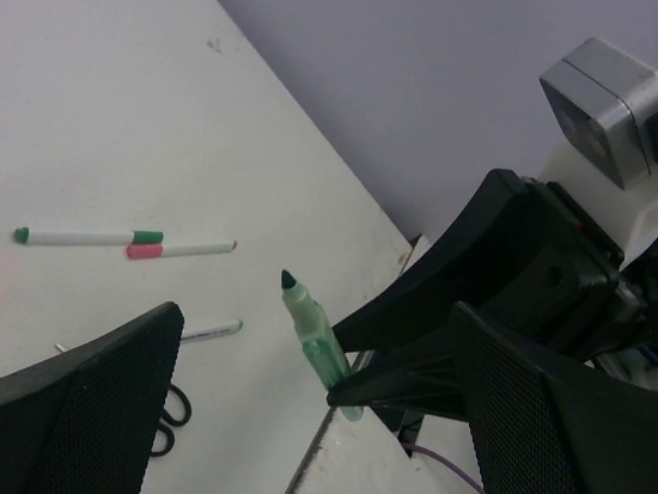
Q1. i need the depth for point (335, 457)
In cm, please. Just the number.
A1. 46.7

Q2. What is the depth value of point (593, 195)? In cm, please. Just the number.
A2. 18.0

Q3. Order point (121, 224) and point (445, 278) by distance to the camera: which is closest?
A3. point (445, 278)

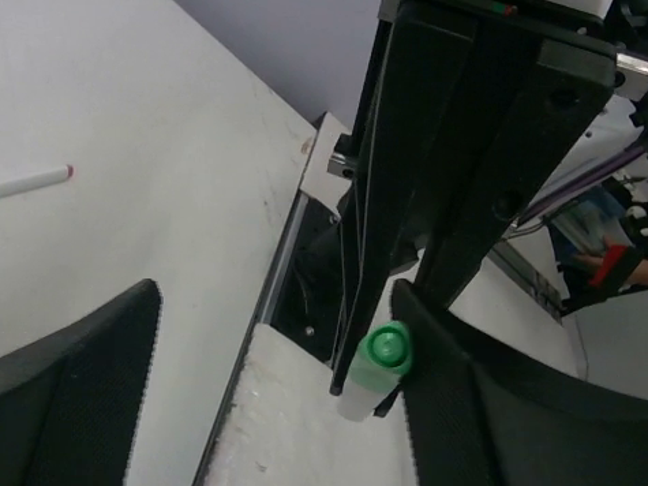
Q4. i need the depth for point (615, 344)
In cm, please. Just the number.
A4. 241.4

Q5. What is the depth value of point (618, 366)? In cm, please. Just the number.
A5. 236.0

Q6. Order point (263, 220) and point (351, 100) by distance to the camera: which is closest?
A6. point (263, 220)

